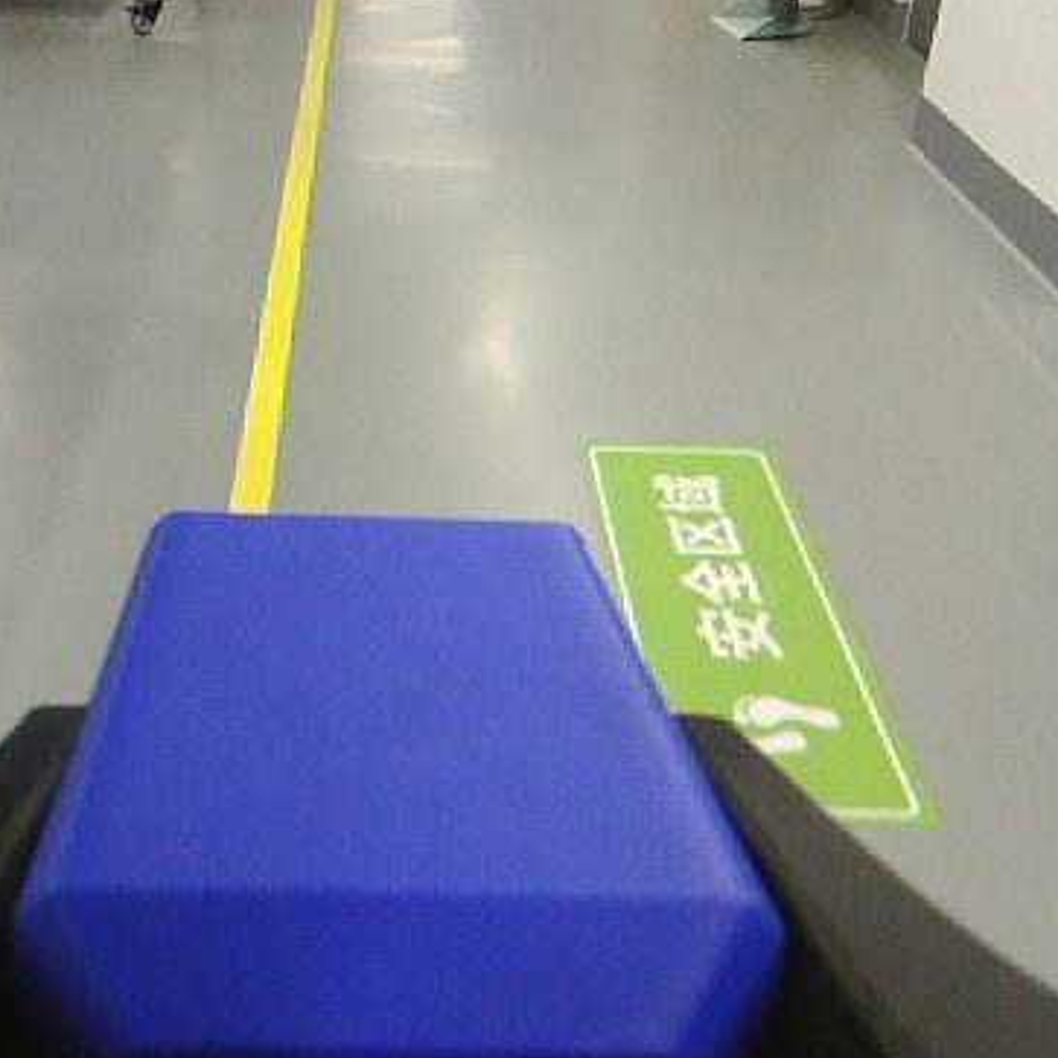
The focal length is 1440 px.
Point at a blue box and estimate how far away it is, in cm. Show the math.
Position in the image: (397, 913)
Edge pixels: (36, 859), (747, 859)
Size in the image = 747 - 36 = 711 px
Actual size ≈ 4.5 cm
Distance from the camera = focal length · actual size / size in the image = 1440 · 4.5 / 711 = 9.1 cm
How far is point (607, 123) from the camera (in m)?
3.491
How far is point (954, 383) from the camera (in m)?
2.366
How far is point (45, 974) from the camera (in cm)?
8.4
